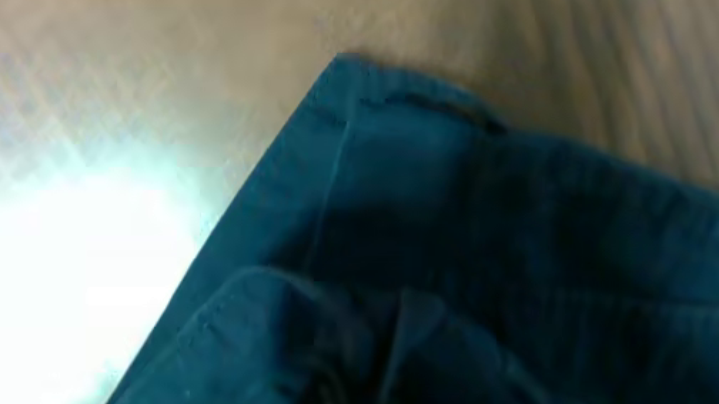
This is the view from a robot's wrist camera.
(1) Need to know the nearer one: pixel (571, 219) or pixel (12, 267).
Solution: pixel (12, 267)
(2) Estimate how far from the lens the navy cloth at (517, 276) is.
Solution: 6.5 inches
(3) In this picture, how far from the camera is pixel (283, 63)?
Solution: 5.9 inches
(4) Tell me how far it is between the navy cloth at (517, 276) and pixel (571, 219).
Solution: 1.1 inches
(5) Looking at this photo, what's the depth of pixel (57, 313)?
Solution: 5.8 inches
